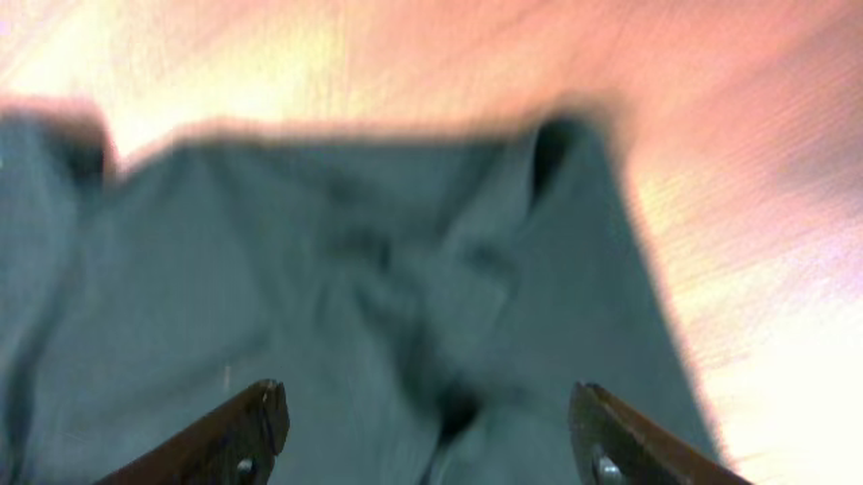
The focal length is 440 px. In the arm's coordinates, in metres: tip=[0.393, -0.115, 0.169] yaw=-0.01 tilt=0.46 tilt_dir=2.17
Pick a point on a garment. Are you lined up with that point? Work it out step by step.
Garment: at (402, 275)
Going straight down, the gripper lands at: (509, 281)
Offset right in the picture ≈ -0.070 m
Offset up in the picture ≈ 0.000 m
Picture right, in the arm's axes = (cos(yaw), sin(yaw)) = (cos(-0.01), sin(-0.01)) = (1.000, -0.010)
Picture up, in the arm's axes = (-sin(yaw), cos(yaw)) = (0.010, 1.000)
Move = offset right × picture right + offset up × picture up = -0.070 × (1.000, -0.010) + 0.000 × (0.010, 1.000) = (-0.070, 0.001) m
New position = tip + move = (0.393, -0.115) + (-0.070, 0.001) = (0.323, -0.114) m
Distance to move = √((-0.070)² + 0.001²) = 0.070 m
Lined up (within 0.02 m)? 0.070 ≥ 0.02, so no
